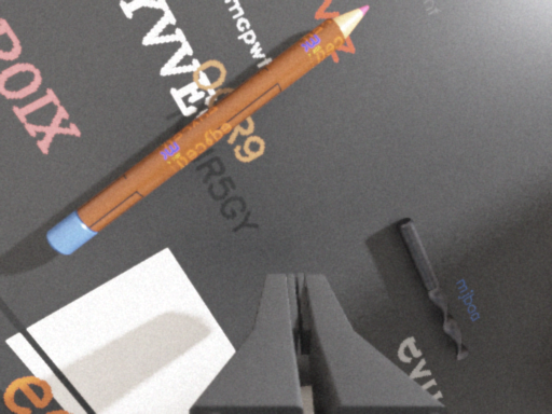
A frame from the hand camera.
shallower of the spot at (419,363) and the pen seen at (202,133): The pen seen at (202,133).
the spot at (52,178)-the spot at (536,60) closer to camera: The spot at (52,178).
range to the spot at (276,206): 136 mm.
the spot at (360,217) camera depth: 143 mm.
